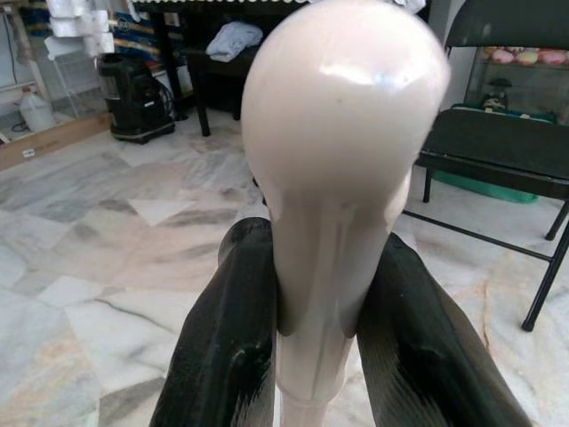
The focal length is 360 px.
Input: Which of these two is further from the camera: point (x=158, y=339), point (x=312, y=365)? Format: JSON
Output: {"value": "point (x=158, y=339)"}
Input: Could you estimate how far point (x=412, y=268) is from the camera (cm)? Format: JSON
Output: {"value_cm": 7.1}
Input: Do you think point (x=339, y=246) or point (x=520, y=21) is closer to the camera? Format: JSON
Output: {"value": "point (x=339, y=246)"}
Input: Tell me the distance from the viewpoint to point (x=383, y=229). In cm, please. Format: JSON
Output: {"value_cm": 6.3}
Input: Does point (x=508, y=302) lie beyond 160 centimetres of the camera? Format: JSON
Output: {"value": false}
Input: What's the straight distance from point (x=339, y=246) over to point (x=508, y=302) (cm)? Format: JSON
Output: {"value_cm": 111.7}
